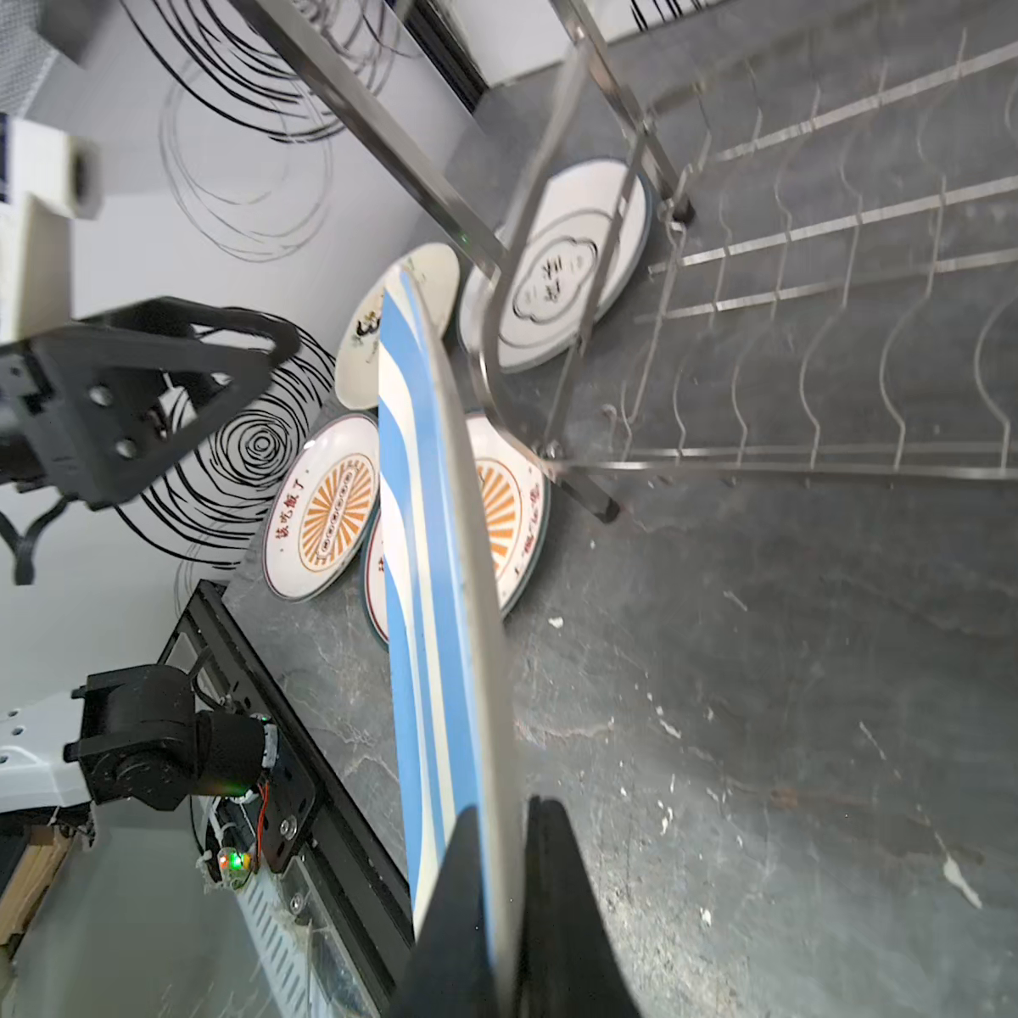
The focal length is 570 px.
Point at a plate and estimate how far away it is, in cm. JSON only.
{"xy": [331, 485], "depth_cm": 62.0}
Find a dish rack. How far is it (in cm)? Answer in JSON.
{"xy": [998, 266], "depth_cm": 28.6}
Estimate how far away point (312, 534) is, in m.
0.605
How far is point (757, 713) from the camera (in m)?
0.281
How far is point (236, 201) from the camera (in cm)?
66.9
